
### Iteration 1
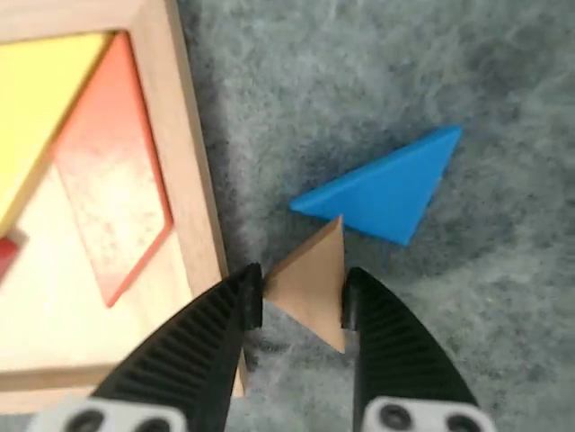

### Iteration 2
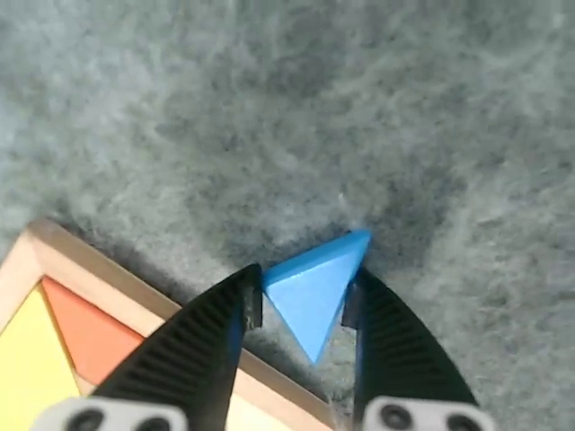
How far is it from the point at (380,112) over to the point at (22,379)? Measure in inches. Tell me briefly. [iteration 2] Around 5.4 inches, point to point.
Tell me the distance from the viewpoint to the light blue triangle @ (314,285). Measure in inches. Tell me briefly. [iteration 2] 4.4 inches.
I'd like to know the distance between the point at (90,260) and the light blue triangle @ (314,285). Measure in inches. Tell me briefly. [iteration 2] Straight line: 2.5 inches.
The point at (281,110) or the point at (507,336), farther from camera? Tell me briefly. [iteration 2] That's the point at (507,336).
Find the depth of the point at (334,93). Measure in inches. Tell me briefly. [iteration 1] Close to 4.2 inches.
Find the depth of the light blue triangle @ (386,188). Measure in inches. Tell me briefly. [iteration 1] Approximately 4.2 inches.
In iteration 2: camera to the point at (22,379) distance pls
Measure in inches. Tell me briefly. Approximately 5.1 inches.
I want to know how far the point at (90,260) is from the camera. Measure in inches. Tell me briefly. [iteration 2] 4.5 inches or so.
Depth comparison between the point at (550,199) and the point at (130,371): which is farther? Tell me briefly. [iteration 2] The point at (550,199) is the more distant one.
